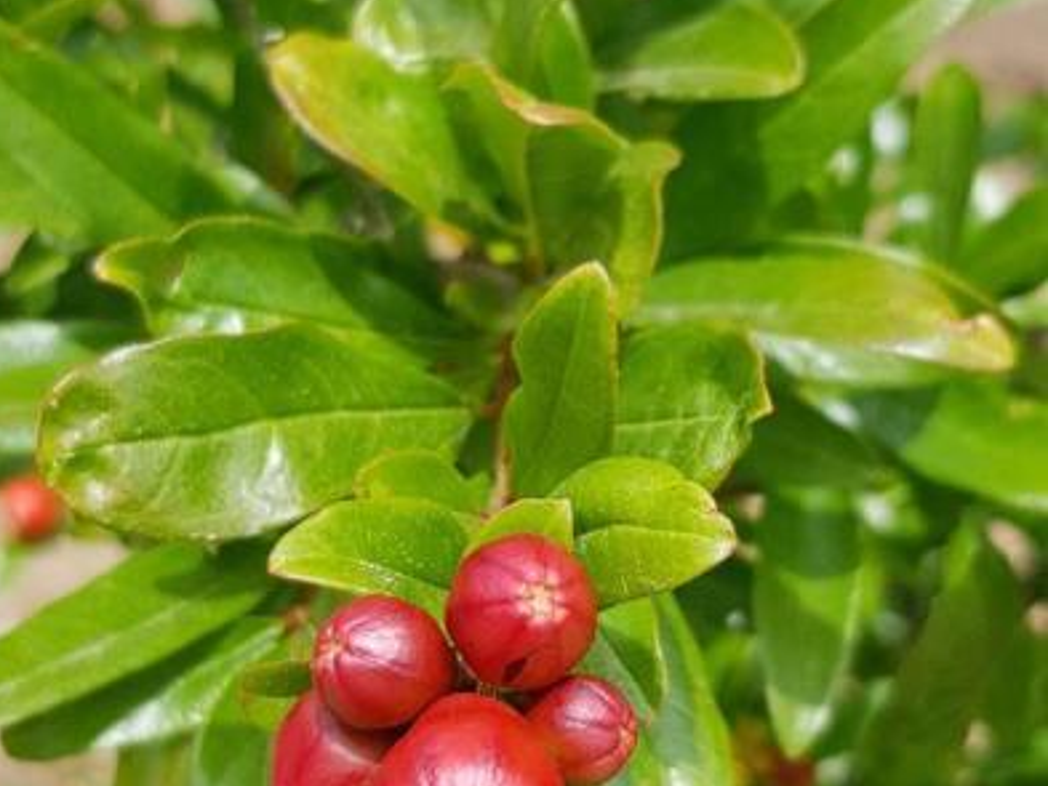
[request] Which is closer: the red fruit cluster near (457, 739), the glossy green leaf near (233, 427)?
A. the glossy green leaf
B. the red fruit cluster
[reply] B.
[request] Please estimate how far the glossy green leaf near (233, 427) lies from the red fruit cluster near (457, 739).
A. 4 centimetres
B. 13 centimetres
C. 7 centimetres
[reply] A.
